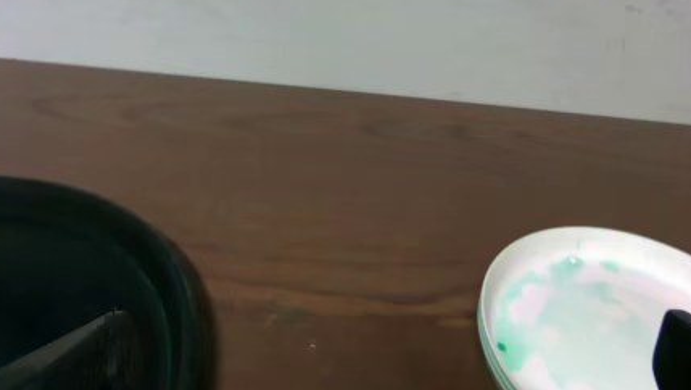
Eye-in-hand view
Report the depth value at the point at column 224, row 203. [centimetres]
41.4
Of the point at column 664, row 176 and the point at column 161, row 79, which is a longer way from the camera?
point at column 161, row 79
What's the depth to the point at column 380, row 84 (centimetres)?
60.6
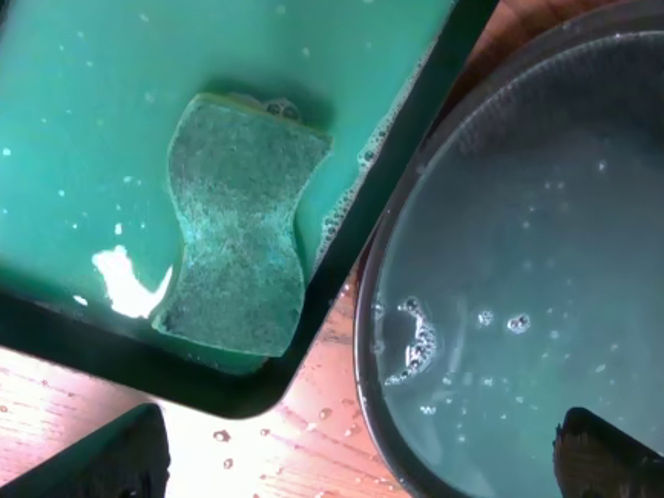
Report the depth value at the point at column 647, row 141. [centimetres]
28.0
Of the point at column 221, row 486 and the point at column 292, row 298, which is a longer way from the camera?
point at column 221, row 486
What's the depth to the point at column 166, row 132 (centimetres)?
24.1
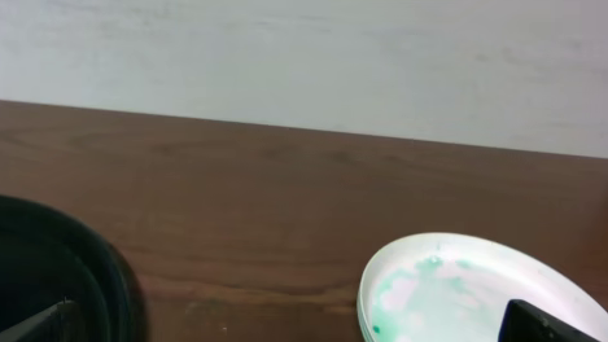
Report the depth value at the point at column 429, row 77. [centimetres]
60.0
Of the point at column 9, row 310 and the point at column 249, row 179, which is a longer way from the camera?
point at column 249, row 179
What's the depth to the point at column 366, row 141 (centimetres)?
61.0
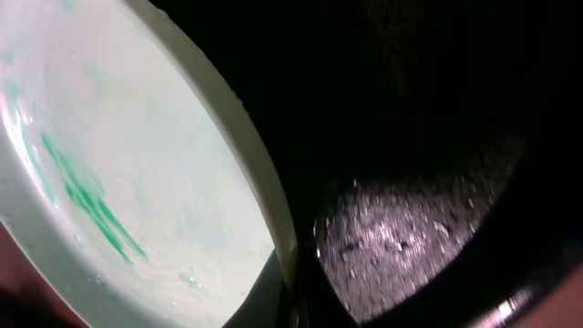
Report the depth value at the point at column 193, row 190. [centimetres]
11.8
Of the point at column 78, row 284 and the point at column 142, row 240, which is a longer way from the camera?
point at column 78, row 284
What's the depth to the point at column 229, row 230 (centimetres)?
11.6
